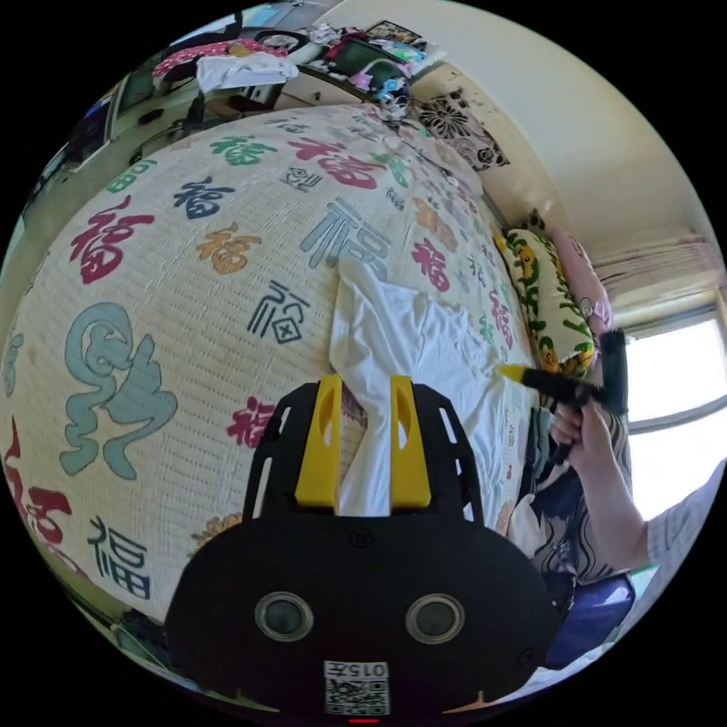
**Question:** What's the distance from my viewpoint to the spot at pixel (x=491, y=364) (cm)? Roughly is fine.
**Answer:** 42 centimeters.

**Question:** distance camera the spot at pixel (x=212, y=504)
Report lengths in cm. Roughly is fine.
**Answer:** 12 centimeters.

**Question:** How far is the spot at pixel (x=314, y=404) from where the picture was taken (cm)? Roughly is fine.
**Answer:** 10 centimeters.

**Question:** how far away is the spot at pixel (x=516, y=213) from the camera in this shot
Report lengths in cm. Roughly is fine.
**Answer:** 98 centimeters.

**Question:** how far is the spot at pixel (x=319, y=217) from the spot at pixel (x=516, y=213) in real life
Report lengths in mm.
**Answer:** 1595 millimeters.

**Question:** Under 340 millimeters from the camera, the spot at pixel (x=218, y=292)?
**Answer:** Yes.

